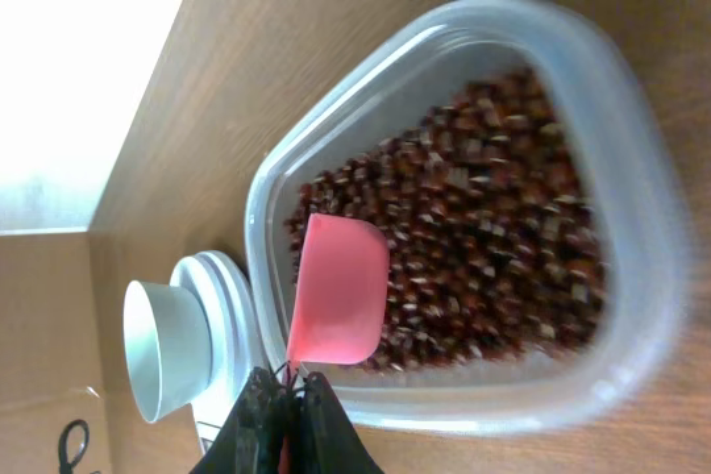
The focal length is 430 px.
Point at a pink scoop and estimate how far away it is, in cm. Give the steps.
Position in the image: (342, 278)
Endpoints: (330, 363), (352, 220)
Size in the image = sqrt((352 - 330)**2 + (363 - 220)**2) = 145 px
Real size ~ 3.6 cm
Distance = focal length * real size / size in the image = 430 * 3.6 / 145 = 10.7 cm
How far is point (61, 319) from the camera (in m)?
1.053
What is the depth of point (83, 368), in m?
1.044
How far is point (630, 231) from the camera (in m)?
0.083
